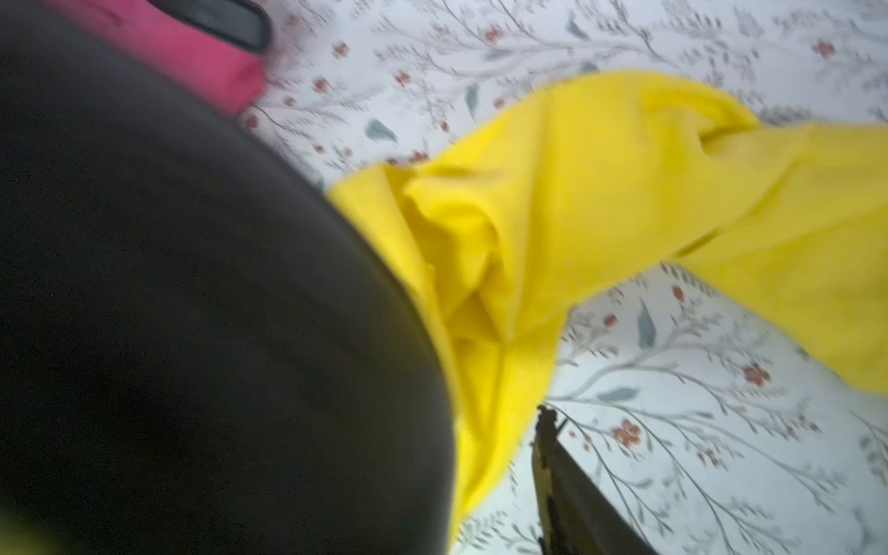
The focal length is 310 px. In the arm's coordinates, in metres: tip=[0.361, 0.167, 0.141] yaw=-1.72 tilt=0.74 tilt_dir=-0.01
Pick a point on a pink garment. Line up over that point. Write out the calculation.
Pink garment: at (199, 60)
Going straight down, the gripper lands at: (462, 405)
Gap right in the picture ≈ -0.216 m
Gap up in the picture ≈ 0.248 m
Picture right, in the arm's axes = (cos(yaw), sin(yaw)) = (cos(-1.72), sin(-1.72)) = (-0.149, -0.989)
Picture up, in the arm's axes = (-sin(yaw), cos(yaw)) = (0.989, -0.149)
Move = gap right × picture right + gap up × picture up = -0.216 × (-0.149, -0.989) + 0.248 × (0.989, -0.149) = (0.277, 0.177) m
New position = tip + move = (0.361, 0.167) + (0.277, 0.177) = (0.638, 0.344) m
Distance to move = √(0.277² + 0.177²) = 0.329 m
Lined up before moving (within 0.02 m)? 0.329 ≥ 0.02, so no
